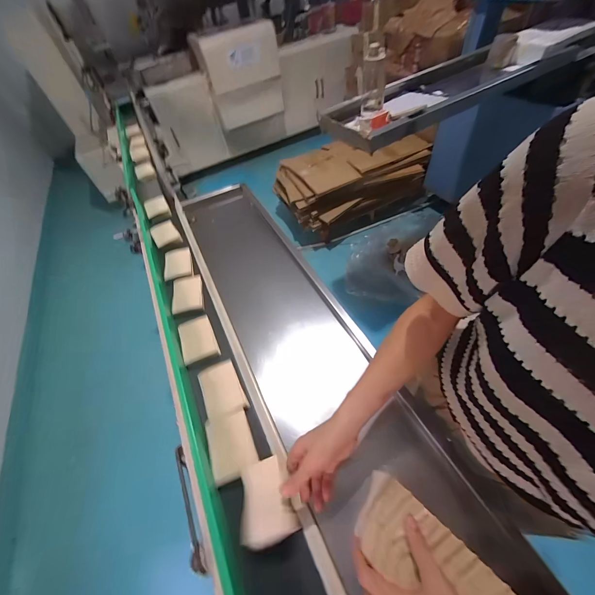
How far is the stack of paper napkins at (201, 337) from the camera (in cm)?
61.5
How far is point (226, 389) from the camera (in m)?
0.53
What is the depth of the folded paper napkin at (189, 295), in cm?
70.6
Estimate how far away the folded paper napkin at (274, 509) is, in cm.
40.9
